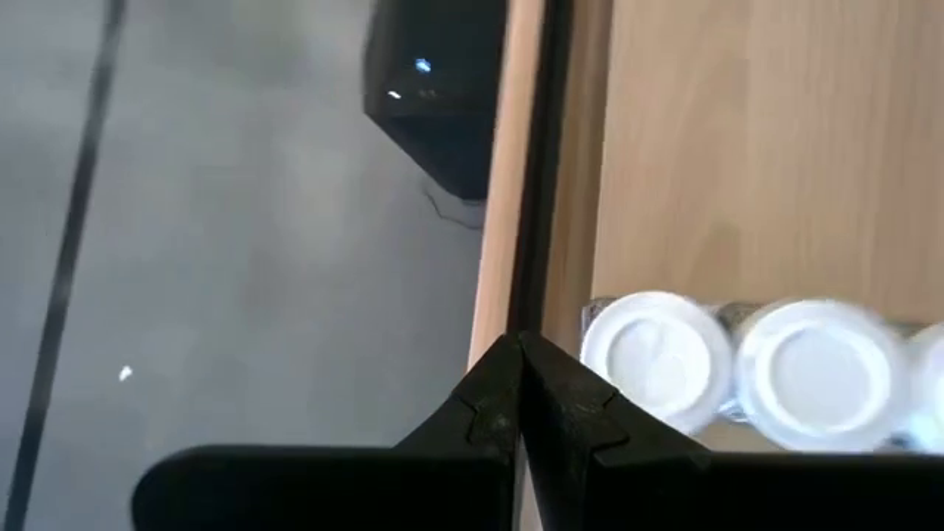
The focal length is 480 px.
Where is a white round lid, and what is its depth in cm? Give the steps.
Position in the image: (657, 345)
Endpoints: (605, 308), (725, 398)
Span in the image = √((725 − 605)² + (398 − 308)²) = 150 px
Actual span ≈ 4.4 cm
Depth = focal length × actual span / span in the image = 480 × 4.4 / 150 = 14.1 cm
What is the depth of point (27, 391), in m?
1.428
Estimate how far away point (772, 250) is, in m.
0.241
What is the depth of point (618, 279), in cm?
25.6
